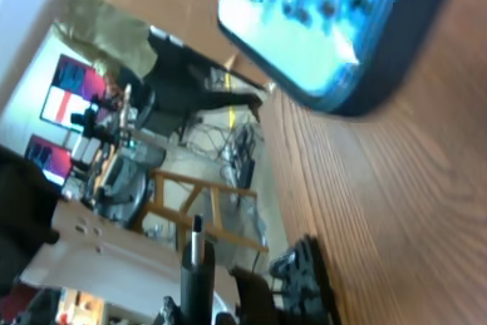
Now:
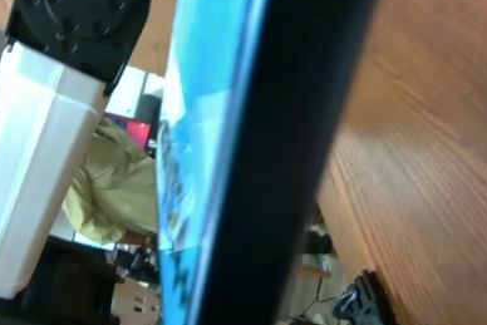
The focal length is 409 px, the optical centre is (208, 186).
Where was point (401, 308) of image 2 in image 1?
[335, 271]
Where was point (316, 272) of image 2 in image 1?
[255, 246]
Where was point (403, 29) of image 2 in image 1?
hidden
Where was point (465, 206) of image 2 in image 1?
[410, 180]
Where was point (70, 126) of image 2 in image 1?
out of view
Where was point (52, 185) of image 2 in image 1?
[6, 62]
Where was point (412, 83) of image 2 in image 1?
hidden
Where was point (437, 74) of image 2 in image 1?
hidden
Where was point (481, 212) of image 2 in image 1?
[423, 187]
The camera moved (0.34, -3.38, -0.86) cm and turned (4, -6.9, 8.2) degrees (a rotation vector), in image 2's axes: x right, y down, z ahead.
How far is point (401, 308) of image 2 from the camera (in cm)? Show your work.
Same point in image 1: (335, 271)
Lens distortion: small
Corrected for the turn = (335, 271) rotated by (-4, 6.9, -8.2) degrees = (408, 282)
Disparity in y = 282 − 308 = -26 px
Pixels from centre = 282 − 186 = 96 px
Depth = (focal length × move down − pixels from centre × move ahead) / disparity = (409 × (-3.38) − 96 × (-0.86)) / (-26) = (-1382.42 − (-82.56)) / (-26) = -1299.86 / (-26) = 50.0 cm
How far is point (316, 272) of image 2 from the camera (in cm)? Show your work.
Same point in image 1: (255, 246)
Lens distortion: small
Corrected for the turn = (255, 246) rotated by (-4, 6.9, -8.2) degrees = (317, 266)
Disparity in y = 266 − 272 = -6 px, too small to triangulate
Estimated depth ≈ 235.9 cm
